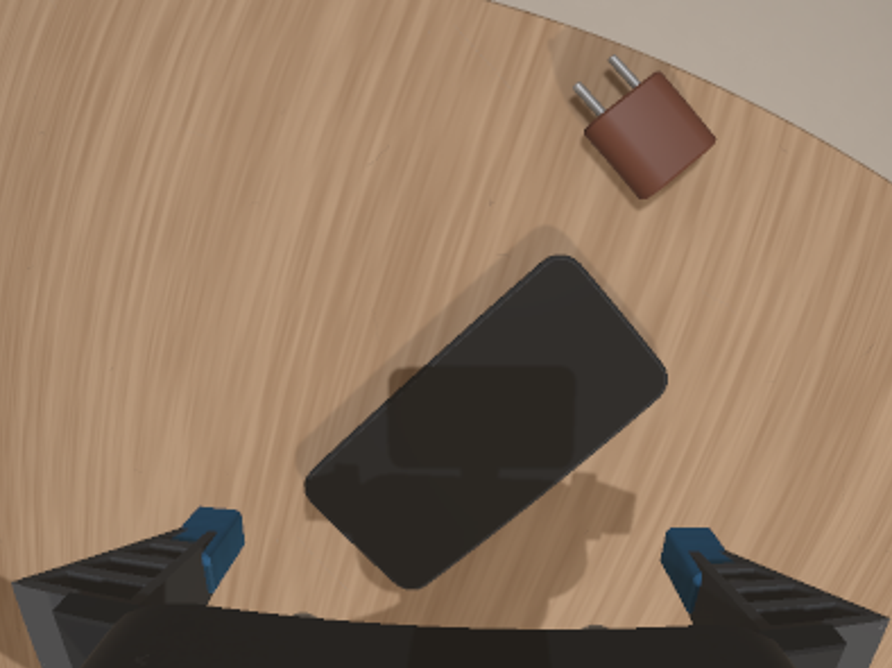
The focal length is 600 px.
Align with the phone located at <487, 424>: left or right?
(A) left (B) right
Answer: (B)
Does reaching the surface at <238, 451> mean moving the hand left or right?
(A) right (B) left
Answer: (B)
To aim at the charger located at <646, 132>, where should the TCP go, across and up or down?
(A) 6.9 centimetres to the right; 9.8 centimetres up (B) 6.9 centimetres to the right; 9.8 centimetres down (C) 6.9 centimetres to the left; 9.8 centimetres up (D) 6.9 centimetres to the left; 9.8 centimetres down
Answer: (A)
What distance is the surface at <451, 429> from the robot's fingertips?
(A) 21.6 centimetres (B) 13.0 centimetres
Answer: (B)
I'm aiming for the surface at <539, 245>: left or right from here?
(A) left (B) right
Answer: (B)
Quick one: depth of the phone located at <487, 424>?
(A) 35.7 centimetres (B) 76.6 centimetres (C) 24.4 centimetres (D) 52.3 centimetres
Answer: (C)
